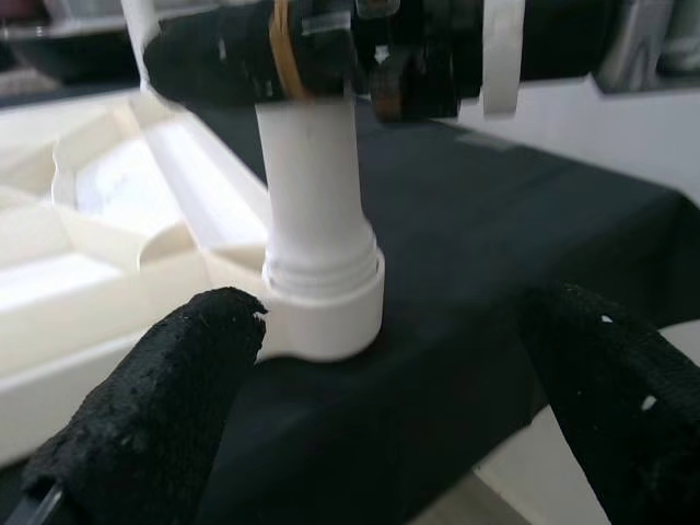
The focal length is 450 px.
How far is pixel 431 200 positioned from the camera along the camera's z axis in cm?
34.9

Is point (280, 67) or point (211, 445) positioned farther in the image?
point (280, 67)

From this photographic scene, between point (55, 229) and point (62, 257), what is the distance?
0.072ft

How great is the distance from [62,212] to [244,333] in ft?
0.918

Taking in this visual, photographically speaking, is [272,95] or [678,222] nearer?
[272,95]

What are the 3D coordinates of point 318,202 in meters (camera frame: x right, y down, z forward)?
(-0.014, -0.024, 0.176)

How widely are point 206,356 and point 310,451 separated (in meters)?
0.116

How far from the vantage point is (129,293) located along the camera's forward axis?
225 millimetres

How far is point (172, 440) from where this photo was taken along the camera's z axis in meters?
0.063

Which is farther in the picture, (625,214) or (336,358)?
(625,214)

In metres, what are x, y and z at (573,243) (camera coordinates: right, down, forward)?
(0.138, -0.014, 0.285)

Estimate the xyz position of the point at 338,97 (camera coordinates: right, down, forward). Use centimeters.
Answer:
(-0.6, -5.6, 15.1)

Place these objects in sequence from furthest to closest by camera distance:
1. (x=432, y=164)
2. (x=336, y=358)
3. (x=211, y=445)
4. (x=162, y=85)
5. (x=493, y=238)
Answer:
1. (x=432, y=164)
2. (x=493, y=238)
3. (x=336, y=358)
4. (x=162, y=85)
5. (x=211, y=445)

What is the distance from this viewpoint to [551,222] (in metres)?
0.312

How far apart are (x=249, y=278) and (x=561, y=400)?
14.9 centimetres

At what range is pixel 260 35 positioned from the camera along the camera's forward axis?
132 millimetres

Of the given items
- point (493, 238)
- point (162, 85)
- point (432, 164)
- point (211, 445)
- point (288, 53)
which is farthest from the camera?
point (432, 164)

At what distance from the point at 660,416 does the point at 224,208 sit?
0.309m

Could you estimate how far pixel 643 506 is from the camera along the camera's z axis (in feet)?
0.211

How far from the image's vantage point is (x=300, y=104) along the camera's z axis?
0.150 m

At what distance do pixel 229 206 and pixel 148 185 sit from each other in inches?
3.96

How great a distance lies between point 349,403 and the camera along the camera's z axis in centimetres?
19.0

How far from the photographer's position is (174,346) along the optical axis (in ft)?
0.227
